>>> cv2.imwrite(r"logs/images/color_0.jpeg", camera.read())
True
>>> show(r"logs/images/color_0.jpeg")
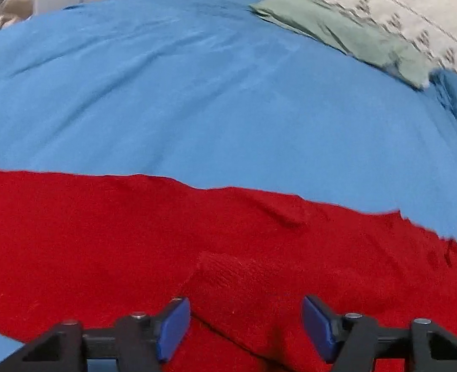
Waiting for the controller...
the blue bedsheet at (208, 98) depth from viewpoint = 390 millimeters
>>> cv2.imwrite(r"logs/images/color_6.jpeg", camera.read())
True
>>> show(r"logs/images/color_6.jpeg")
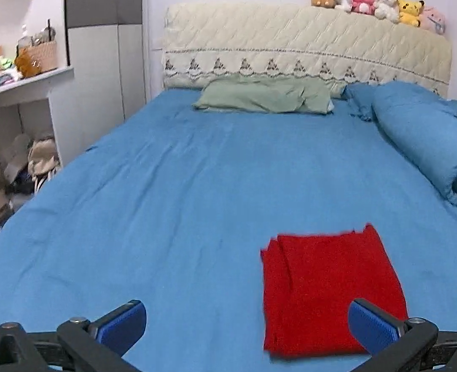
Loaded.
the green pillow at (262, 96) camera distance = 1546 millimeters
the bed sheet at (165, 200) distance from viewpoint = 758 millimeters
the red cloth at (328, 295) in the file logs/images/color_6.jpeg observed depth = 477 millimeters
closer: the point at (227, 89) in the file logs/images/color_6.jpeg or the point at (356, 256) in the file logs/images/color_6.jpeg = the point at (356, 256) in the file logs/images/color_6.jpeg
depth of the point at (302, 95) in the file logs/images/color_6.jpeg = 1544 millimeters
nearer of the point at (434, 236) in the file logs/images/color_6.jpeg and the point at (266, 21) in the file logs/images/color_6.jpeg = the point at (434, 236) in the file logs/images/color_6.jpeg
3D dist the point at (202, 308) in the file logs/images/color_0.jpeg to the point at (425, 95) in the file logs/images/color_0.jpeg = 1204 millimeters
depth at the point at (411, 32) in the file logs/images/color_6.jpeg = 1604 millimeters
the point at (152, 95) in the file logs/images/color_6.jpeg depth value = 2170 millimeters
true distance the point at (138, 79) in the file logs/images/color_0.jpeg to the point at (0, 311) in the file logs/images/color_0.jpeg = 320 millimeters
